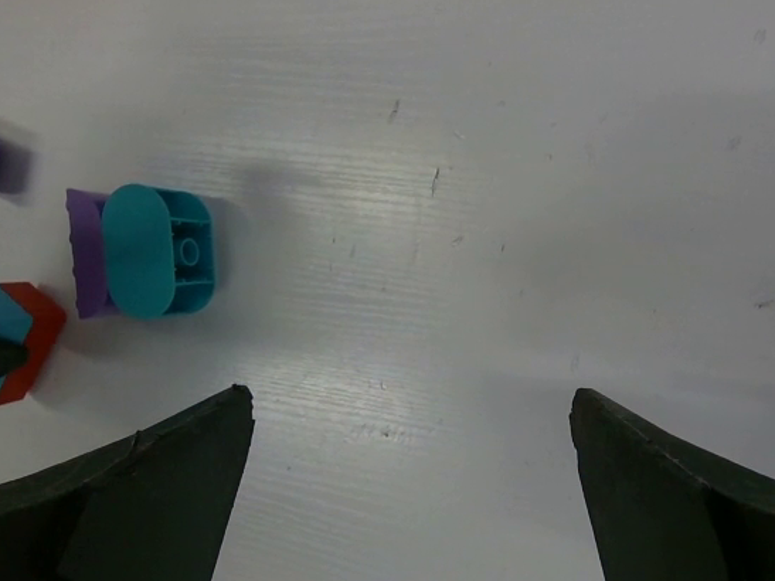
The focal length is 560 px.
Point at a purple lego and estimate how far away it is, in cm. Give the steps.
Position in the image: (82, 204)
Opposite edges: (86, 191), (97, 316)
Apparent span = √((97 - 86)² + (316 - 191)²) = 125 px
Physical span ≈ 5.9 cm
Distance from the camera = focal length · physical span / apparent span = 560 · 5.9 / 125 = 26.4 cm
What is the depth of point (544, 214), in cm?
24.0
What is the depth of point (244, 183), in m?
0.27
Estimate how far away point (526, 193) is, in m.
0.24
